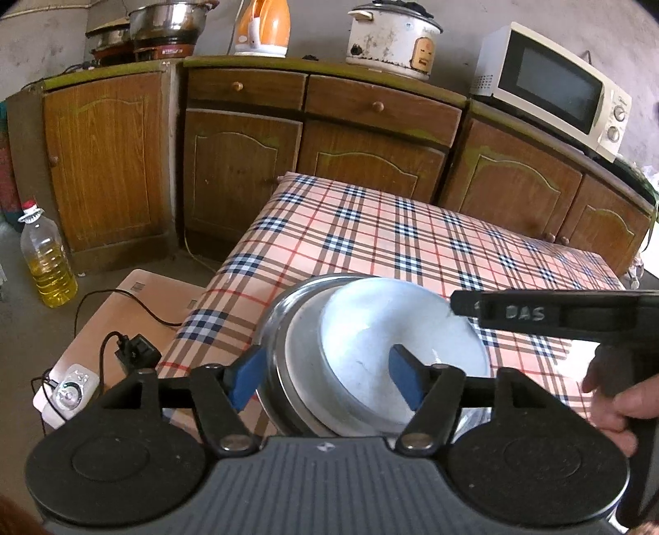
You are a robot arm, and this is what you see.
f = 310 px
Question: How far does the point at <438, 73> lie from the point of view of this shot? Use m.
Answer: 0.932

Question: How far into the scene is the point at <552, 348>, counting from the camera? Use m.
Answer: 0.343

Question: Does the point at <303, 266> lie farther from the camera than the point at <338, 310>? (Y/N)
Answer: Y.

Question: please estimate depth for the point at <346, 222>
Use m.
Answer: 0.487

Question: camera to the point at <219, 52> distance pls
Use m.
Answer: 0.875

